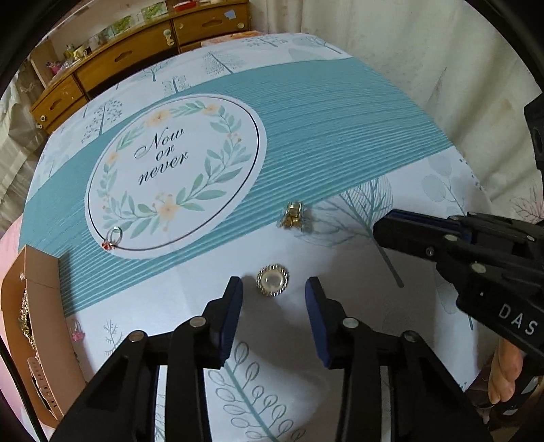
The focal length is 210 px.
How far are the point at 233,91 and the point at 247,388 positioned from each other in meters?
0.289

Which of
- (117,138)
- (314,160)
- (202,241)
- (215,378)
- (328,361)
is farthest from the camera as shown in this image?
(117,138)

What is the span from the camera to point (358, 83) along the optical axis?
221 millimetres

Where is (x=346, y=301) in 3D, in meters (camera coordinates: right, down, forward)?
(0.049, 0.046, 0.125)

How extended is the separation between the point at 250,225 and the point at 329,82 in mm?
226

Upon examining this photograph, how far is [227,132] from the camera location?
0.589 ft

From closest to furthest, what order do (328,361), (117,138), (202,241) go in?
(328,361) → (202,241) → (117,138)

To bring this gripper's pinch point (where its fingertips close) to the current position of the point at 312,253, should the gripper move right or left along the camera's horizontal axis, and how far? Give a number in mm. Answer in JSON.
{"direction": "right", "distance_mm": 28}

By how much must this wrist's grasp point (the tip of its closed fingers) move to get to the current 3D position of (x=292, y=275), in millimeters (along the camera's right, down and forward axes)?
(14, -6, 1)

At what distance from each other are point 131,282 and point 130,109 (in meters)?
0.251

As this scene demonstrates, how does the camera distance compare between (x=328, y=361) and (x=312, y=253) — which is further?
(x=312, y=253)

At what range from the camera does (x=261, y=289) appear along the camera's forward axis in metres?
0.128

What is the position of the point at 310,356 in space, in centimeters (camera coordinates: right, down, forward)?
(2.5, 7.9, 11.2)

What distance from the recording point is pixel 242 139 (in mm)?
175

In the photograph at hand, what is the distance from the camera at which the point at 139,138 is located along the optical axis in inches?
7.30

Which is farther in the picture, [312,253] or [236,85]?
[236,85]

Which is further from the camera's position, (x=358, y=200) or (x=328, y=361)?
(x=358, y=200)

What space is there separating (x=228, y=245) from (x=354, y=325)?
95 millimetres

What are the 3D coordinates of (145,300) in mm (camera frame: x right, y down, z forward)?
(-91, 50, 125)

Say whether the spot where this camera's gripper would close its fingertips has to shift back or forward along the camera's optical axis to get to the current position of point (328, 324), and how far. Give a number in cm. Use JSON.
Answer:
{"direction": "back", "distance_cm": 5.3}

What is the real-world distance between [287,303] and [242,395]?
0.071 meters

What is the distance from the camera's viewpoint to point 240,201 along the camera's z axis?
15.1 centimetres

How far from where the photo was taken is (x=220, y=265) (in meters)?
0.135

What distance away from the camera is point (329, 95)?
20.4 centimetres

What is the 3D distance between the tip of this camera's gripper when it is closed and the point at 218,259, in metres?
0.038

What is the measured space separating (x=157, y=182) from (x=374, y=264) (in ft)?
0.610

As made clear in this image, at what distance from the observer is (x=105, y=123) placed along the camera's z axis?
8.19 inches
